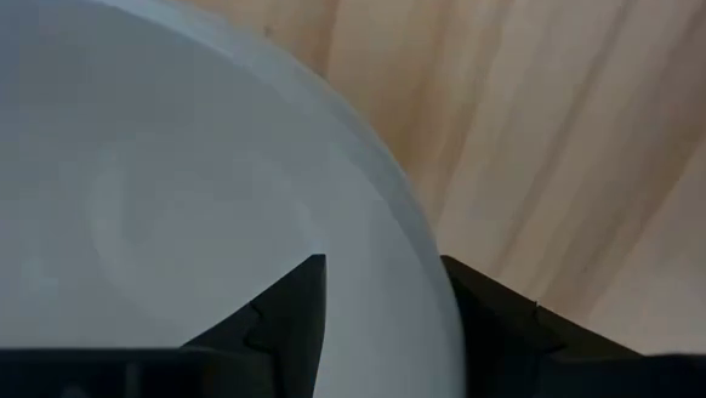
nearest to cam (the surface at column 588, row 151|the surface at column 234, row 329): surface at column 234, row 329
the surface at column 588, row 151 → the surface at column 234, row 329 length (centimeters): 14
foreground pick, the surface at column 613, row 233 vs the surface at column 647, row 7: surface at column 647, row 7
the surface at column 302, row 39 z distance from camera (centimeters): 13
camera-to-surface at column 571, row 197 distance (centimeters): 15
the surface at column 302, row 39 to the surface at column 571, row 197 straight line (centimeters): 12
